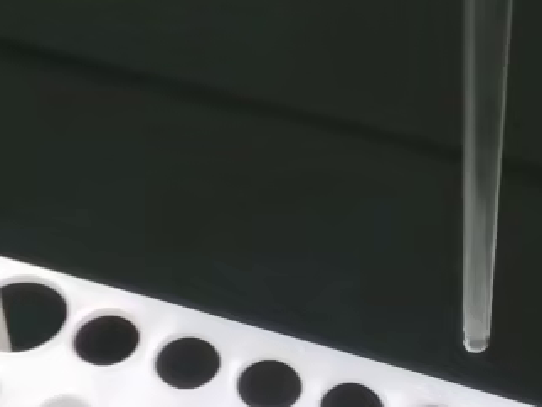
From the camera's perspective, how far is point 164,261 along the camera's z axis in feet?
1.589

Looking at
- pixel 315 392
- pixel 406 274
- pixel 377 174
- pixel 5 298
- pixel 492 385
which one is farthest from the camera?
pixel 377 174

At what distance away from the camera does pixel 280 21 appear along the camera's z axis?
612 mm

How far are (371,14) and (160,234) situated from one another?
21.5cm

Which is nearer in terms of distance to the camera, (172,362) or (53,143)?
(172,362)

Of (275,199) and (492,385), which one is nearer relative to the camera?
(492,385)

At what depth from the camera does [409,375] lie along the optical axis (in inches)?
13.59

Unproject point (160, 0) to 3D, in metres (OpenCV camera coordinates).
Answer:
(-0.065, -0.121, 0.617)

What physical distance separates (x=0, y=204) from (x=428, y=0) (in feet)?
0.955

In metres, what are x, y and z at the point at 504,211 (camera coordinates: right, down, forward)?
(0.119, 0.004, 0.517)

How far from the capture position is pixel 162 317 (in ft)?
1.175

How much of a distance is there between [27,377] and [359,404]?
10.8cm

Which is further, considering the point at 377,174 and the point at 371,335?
the point at 377,174

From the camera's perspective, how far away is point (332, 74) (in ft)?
1.910

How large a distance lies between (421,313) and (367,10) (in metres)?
0.229

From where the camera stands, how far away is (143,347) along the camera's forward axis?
349 mm

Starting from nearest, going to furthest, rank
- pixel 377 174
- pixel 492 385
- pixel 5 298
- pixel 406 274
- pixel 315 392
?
pixel 315 392 → pixel 5 298 → pixel 492 385 → pixel 406 274 → pixel 377 174

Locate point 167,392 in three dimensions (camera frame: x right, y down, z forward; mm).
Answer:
(-33, 61, 338)

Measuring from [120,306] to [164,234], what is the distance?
137 mm

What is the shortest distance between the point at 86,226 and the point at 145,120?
0.077m

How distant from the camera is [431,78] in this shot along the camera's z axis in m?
0.586

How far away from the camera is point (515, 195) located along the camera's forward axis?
525mm

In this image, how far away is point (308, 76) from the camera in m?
0.580
